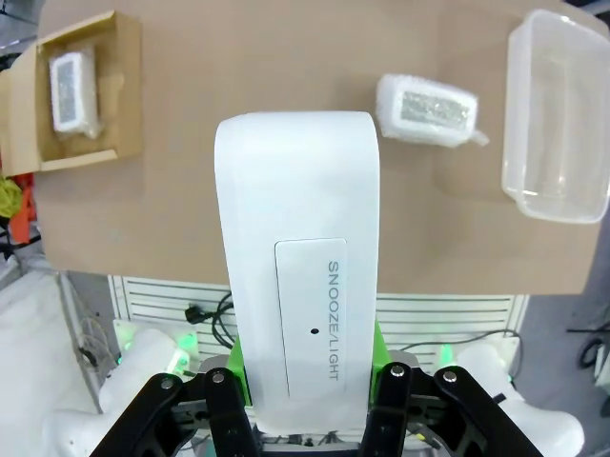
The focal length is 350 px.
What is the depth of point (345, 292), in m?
0.101
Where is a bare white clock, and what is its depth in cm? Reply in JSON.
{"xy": [296, 237], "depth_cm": 9.4}
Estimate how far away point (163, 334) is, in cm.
79.1
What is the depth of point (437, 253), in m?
0.580
